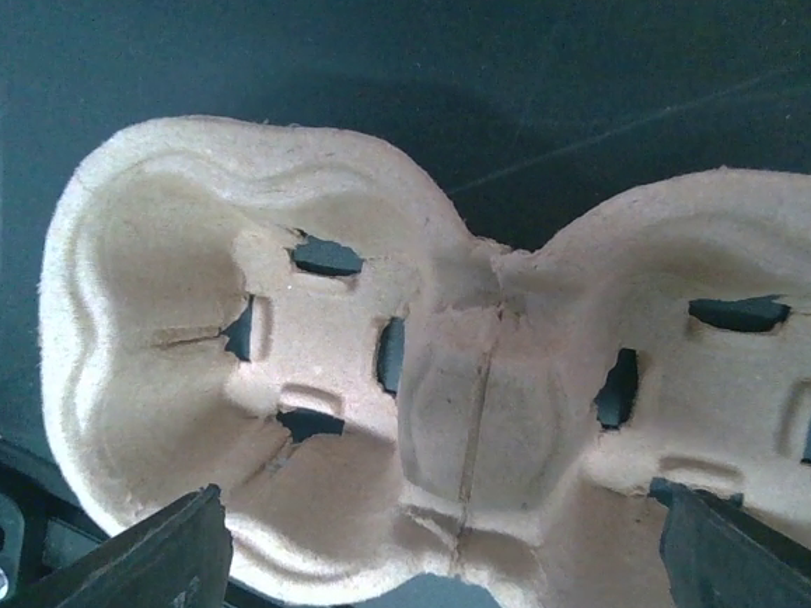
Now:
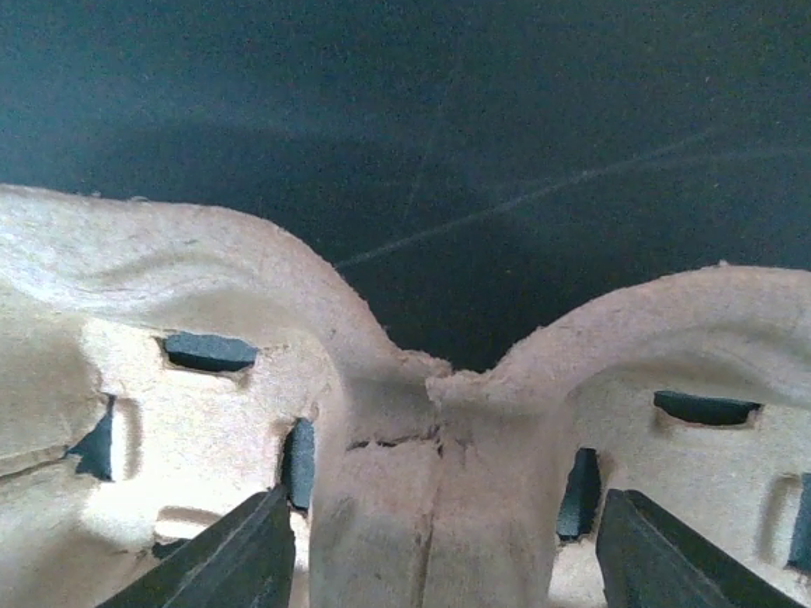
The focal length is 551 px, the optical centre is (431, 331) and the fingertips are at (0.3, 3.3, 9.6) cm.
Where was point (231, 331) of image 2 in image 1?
[347, 238]
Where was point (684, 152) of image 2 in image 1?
[758, 88]
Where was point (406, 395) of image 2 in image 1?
[477, 275]
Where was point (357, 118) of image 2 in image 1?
[475, 67]
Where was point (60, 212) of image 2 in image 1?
[243, 133]
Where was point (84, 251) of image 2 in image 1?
[257, 161]
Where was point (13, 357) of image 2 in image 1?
[189, 255]
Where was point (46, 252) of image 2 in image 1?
[231, 163]
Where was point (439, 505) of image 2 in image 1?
[496, 350]
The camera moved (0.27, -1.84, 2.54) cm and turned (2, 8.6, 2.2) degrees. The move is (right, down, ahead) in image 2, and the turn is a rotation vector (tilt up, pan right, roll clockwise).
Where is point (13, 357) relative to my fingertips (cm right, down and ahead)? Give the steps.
In image 1: (189, 255)
Lens distortion: small
Without the rotation = (189, 255) rotated by (-2, -8.6, -2.2) degrees = (81, 281)
Parallax in y = 281 - 357 = -76 px
Pixels from centre = 281 - 331 = -50 px
Depth = (focal length * move down - pixels from centre * move ahead) / parallax = (551 * (-1.84) - (-50) * 2.54) / (-76) = (-1013.84 - (-127)) / (-76) = -886.84 / (-76) = 11.7 cm
Right of the camera: about -9.1 cm
Down from the camera: about 0.6 cm
From the fingertips = (right, down, depth) - fingertips = (-9.1, 0.6, 11.7) - (0.3, 3.3, 9.6) = (-9.4, -2.7, 2.1) cm
Between the fingers? no
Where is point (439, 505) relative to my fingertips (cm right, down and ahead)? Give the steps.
In image 1: (496, 350)
Lens distortion: small
Without the rotation = (496, 350) rotated by (-2, -8.6, -2.2) degrees = (414, 368)
Parallax in y = 368 - 505 = -137 px
Pixels from centre = 368 - 331 = 37 px
Depth = (focal length * move down - pixels from centre * move ahead) / parallax = (551 * (-1.84) - 37 * 2.54) / (-137) = (-1013.84 - 93.98) / (-137) = -1107.82 / (-137) = 8.1 cm
Right of the camera = (x - centre x) * depth / focal length = (439 - 431) * 8.1 / 551 = 0.1 cm
Down from the camera = (y - centre y) * depth / focal length = (505 - 331) * 8.1 / 551 = 2.6 cm
From the fingertips = (right, down, depth) - fingertips = (0.1, 2.6, 8.1) - (0.3, 3.3, 9.6) = (-0.2, -0.7, -1.5) cm
Between the fingers? maybe
